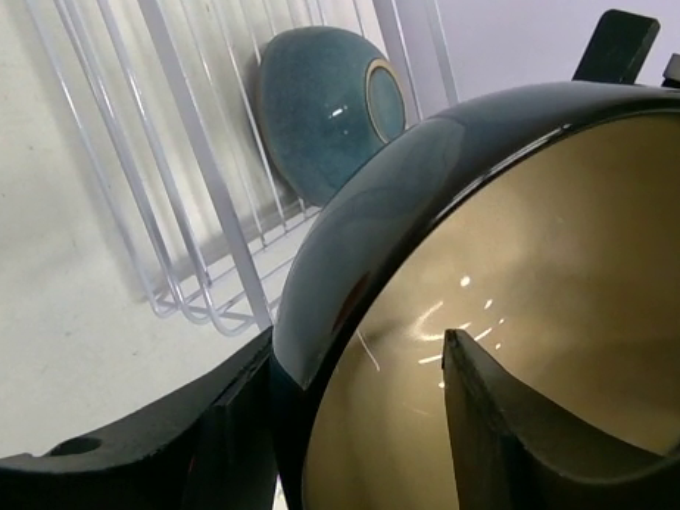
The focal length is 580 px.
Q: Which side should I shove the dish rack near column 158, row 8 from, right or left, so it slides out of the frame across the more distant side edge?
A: left
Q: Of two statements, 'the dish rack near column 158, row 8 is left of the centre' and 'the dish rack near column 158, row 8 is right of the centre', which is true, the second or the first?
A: the first
